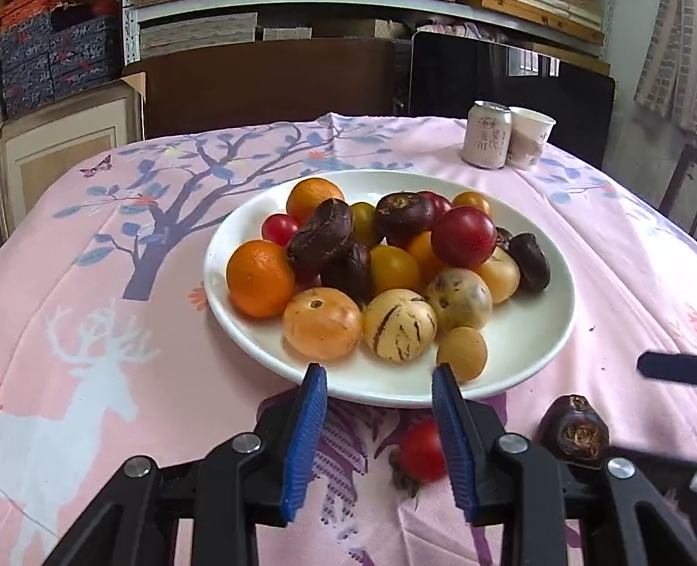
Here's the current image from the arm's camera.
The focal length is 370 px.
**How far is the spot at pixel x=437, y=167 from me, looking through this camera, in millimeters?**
I'd estimate 458mm.

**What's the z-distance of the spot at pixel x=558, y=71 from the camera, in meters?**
I'd say 1.063m.

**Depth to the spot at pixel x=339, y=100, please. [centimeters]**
It's roughly 109.8cm from the lens.

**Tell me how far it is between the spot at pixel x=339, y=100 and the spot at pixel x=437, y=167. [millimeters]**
Somewhere around 793mm.

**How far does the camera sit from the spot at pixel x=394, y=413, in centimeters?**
It's 18.2cm away.

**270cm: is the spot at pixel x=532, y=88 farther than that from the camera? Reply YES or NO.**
NO

